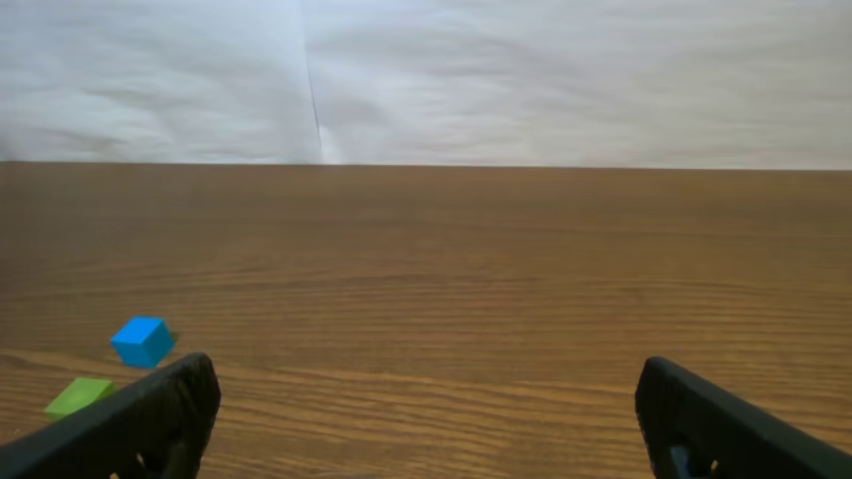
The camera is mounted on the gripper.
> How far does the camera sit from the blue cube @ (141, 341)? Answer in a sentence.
The distance from the camera to the blue cube @ (141, 341) is 32.0 centimetres.
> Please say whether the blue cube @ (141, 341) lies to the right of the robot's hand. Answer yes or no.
no
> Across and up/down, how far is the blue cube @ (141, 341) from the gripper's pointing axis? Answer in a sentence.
To center the blue cube @ (141, 341) on the tool axis, the gripper moves 21.2 centimetres to the left and 14.1 centimetres down.
